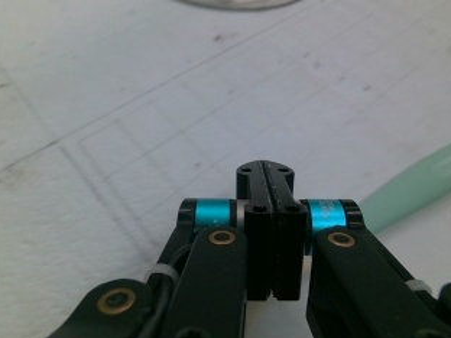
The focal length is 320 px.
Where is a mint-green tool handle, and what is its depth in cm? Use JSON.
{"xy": [441, 172], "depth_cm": 14.5}
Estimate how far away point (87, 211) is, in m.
0.12
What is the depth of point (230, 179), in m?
0.14
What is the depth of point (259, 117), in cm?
15.4
